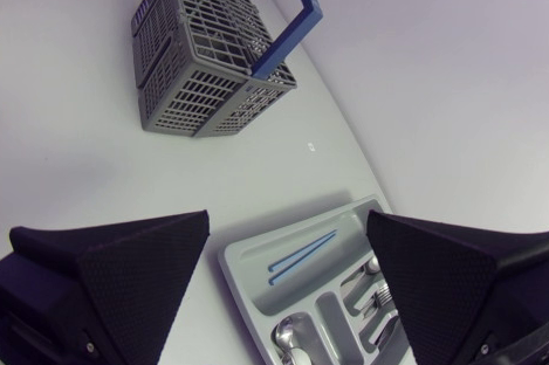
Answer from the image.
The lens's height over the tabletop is 9.4 inches.
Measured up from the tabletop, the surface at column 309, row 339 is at 1.0 inches.
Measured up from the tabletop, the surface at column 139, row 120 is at 0.0 inches.
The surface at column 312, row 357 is 0.7 inches above the tabletop.
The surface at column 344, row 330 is 1.4 inches above the tabletop.
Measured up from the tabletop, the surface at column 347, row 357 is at 1.0 inches.
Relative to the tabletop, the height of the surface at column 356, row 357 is 1.4 inches.
